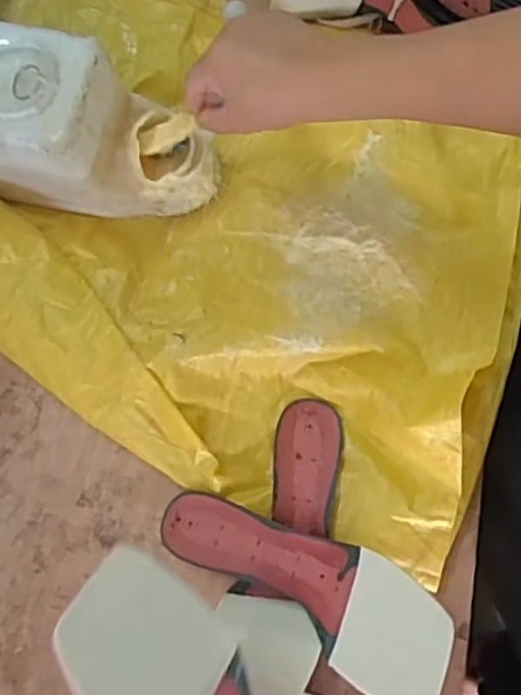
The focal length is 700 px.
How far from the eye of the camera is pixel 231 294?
1.938ft

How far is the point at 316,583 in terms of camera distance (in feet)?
1.795

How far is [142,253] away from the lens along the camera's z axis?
617mm

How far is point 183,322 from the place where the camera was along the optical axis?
1.902ft

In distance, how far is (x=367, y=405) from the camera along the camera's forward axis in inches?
22.46

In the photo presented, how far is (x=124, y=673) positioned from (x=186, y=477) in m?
0.211

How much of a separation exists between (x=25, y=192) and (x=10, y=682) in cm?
40.4

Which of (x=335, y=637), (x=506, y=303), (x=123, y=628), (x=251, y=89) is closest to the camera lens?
(x=123, y=628)

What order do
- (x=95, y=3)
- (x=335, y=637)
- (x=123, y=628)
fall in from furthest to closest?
(x=95, y=3), (x=335, y=637), (x=123, y=628)

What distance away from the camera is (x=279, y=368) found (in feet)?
1.934

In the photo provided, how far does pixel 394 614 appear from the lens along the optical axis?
0.512 metres

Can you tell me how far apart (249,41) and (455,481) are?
0.361 metres

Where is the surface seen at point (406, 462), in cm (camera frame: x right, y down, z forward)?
(11.8, 9.2, 56.4)

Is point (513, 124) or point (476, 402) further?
point (476, 402)

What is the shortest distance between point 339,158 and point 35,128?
0.265 meters

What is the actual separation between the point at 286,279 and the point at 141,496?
8.65 inches

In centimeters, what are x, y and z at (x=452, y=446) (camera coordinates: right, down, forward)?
(14.9, 7.6, 53.8)

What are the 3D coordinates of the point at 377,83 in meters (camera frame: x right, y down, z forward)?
(0.073, -0.164, 0.423)

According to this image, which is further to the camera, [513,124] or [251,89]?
[251,89]

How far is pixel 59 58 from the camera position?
1.770 feet

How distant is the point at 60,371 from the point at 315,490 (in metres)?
0.231

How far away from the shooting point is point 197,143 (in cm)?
57.9

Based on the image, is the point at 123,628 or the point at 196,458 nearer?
the point at 123,628
